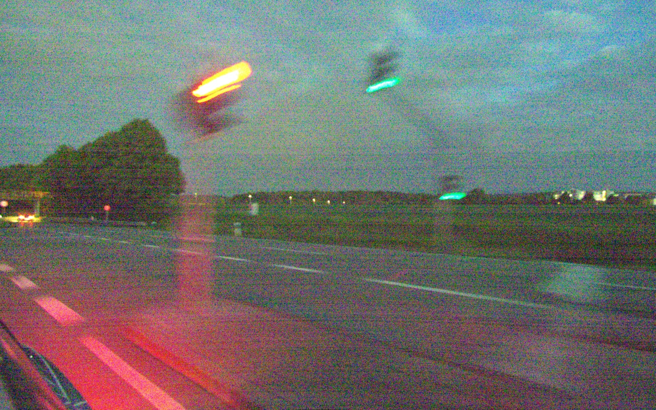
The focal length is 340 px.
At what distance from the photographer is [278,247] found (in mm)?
15781

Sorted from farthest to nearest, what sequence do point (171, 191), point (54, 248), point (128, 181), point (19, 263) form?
point (171, 191) → point (128, 181) → point (54, 248) → point (19, 263)

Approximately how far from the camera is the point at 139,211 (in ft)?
140

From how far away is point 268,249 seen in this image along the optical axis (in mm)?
14198

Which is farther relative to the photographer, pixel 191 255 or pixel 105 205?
pixel 105 205

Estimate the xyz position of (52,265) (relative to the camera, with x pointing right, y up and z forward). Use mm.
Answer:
(-7087, -1583, 8945)

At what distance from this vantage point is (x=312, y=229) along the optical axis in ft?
79.9

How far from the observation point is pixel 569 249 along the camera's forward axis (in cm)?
1445

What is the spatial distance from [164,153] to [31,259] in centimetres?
3952

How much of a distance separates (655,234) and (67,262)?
821 inches

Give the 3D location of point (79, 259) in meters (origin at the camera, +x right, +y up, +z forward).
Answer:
(-7.31, -1.63, 10.25)

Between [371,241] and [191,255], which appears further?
[371,241]

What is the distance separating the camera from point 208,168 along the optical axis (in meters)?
4.35

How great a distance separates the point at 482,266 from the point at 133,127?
146ft

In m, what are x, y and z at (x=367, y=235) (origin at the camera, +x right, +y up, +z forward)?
(2.69, -1.89, 20.72)

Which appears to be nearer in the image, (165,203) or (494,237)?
(494,237)

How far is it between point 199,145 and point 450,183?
1307cm

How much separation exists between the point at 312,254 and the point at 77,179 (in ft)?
195

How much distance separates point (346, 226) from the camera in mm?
23976

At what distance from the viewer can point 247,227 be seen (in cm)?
3001

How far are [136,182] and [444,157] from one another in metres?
36.6

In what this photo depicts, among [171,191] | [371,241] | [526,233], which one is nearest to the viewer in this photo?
[526,233]

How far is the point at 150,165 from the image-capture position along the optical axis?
40.2 meters
